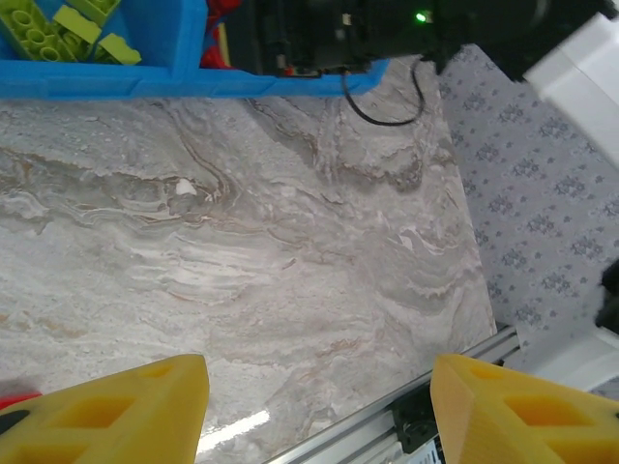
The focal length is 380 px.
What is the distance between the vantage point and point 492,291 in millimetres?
818

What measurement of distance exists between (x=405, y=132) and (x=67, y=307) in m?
0.57

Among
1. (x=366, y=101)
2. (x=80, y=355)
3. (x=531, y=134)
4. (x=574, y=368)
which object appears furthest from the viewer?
(x=531, y=134)

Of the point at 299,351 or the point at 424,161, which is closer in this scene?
the point at 299,351

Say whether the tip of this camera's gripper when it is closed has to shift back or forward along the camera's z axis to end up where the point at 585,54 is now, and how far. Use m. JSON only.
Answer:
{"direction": "forward", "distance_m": 0.123}

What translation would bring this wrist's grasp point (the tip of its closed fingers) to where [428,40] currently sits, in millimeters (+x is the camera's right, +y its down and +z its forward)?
(76, -165, 162)

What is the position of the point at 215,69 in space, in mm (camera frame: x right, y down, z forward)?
(-100, -165, 380)

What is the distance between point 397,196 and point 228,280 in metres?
0.34

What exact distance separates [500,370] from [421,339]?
539 millimetres

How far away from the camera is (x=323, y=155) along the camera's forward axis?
1.753ft

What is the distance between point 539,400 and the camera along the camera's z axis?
6.9 centimetres

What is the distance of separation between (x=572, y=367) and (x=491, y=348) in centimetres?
36.4

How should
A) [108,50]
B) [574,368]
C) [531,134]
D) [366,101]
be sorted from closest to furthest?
[108,50], [574,368], [366,101], [531,134]

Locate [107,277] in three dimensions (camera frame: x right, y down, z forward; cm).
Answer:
(-18.1, 4.0, 33.0)

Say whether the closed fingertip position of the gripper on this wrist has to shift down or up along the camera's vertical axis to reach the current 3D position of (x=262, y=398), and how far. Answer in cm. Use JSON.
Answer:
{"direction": "down", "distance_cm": 14.0}

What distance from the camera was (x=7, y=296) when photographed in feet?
0.93

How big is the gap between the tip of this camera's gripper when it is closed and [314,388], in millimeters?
379

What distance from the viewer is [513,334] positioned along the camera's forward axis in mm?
775

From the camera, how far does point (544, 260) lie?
2.421ft

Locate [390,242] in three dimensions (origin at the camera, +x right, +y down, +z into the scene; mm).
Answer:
(117, 15, 586)

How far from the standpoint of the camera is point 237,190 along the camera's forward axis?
0.43 metres

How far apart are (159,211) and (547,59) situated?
0.34m

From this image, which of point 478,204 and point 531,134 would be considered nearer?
point 531,134

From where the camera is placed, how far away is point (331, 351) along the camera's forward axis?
0.47m

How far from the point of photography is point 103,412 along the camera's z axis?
7.1cm

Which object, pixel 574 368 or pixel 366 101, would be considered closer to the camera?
pixel 574 368

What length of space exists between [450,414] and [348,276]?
43.4 cm
